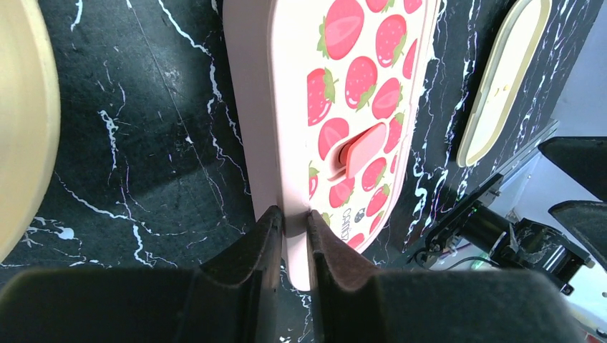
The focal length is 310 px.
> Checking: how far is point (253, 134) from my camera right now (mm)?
around 136 mm
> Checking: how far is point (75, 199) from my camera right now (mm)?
around 134 mm
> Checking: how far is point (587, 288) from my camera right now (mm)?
around 387 mm
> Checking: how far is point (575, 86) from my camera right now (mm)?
around 529 mm
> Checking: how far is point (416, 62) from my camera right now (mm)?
around 156 mm
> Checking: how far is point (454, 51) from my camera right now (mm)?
around 260 mm
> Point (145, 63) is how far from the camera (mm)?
around 126 mm
